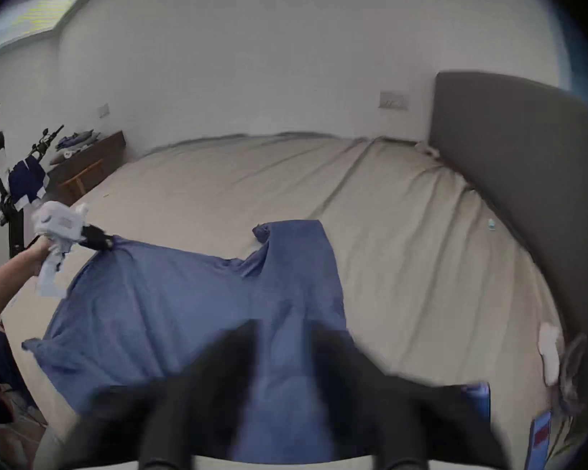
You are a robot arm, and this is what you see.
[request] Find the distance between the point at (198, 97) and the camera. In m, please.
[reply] 1.03m
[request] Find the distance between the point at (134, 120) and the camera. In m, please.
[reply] 1.11m
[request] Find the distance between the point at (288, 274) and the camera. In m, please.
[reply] 0.32m
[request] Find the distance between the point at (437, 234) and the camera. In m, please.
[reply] 0.41m
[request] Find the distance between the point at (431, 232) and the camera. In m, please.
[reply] 0.41m
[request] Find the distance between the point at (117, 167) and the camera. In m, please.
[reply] 1.30m
